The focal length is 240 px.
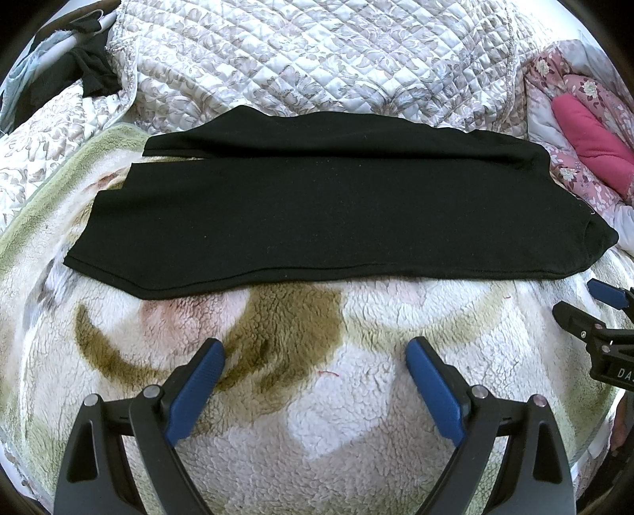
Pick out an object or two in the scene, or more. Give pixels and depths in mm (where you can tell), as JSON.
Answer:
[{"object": "quilted floral bedspread", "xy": [301, 60]}, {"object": "fleece blanket", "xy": [317, 396], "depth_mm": 90}]

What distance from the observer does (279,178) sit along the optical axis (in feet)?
0.625

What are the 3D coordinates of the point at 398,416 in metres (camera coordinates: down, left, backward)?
(0.060, -0.035, -0.083)

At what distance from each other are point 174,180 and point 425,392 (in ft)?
0.757

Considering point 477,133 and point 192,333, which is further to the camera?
point 477,133

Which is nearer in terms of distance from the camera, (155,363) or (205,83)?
(155,363)

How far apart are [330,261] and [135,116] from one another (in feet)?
1.549

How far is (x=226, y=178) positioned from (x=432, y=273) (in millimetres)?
178

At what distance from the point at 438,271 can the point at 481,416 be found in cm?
8.8

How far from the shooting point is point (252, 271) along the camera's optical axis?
0.128 meters

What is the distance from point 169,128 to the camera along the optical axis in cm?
33.6

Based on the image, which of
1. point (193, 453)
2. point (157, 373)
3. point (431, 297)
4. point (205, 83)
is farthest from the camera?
point (205, 83)

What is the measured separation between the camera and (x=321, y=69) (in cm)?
29.5

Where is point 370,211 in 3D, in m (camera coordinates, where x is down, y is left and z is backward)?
(-0.041, -0.039, -0.158)

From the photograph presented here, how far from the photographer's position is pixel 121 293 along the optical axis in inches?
4.81

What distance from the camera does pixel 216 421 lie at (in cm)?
8.3

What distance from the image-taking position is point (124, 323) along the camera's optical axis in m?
0.113

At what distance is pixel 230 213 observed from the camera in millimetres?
163
